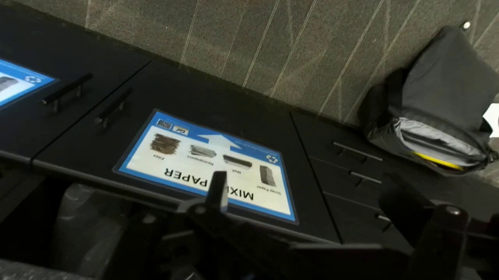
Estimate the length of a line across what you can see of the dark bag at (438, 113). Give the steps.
Real size ≈ 40.5 cm
Edges: (401, 69), (484, 167)
Size in the image = √((484 − 401)² + (167 − 69)²) = 128 px
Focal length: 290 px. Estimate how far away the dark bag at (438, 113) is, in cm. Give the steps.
Depth = focal length × real size / size in the image = 290 × 40.5 / 128 = 91.8 cm
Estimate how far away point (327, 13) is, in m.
0.90
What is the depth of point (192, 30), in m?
0.91
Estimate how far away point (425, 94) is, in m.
0.94
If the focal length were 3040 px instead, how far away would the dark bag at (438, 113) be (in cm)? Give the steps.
Depth = focal length × real size / size in the image = 3040 × 40.5 / 128 = 961.9 cm
